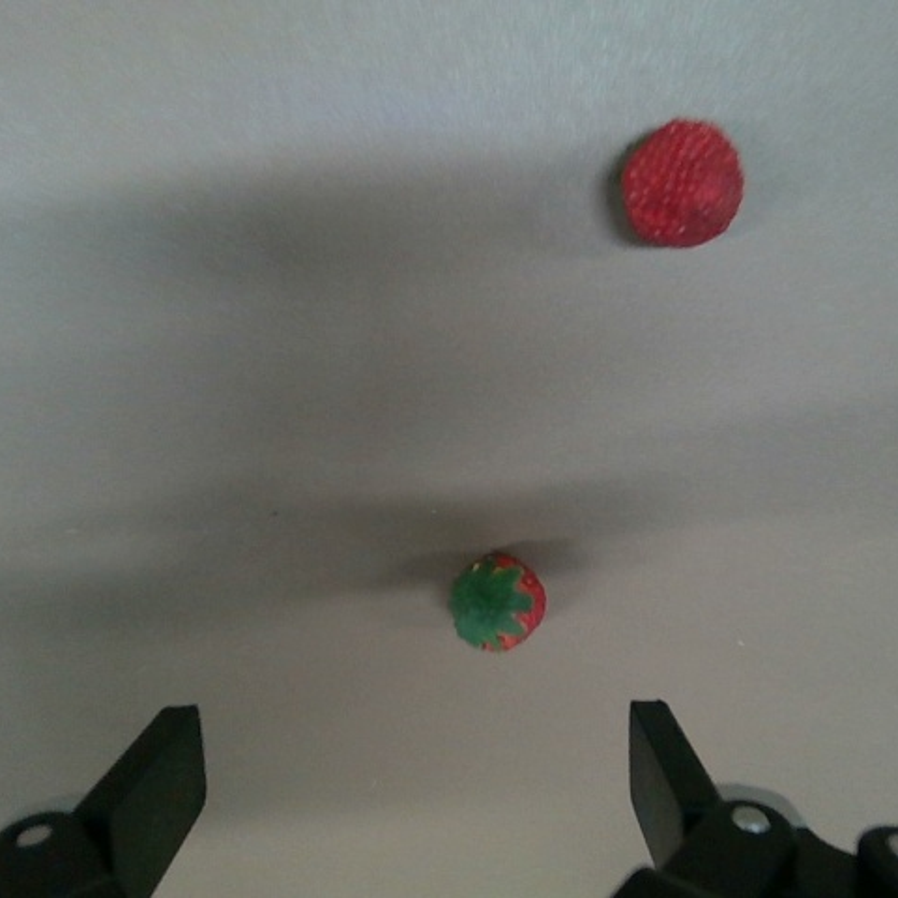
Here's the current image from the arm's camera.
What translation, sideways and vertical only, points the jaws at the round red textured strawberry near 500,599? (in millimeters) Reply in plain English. Roughly 23 mm right and 4 mm up.
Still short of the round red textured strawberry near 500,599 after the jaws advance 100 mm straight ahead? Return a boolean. False
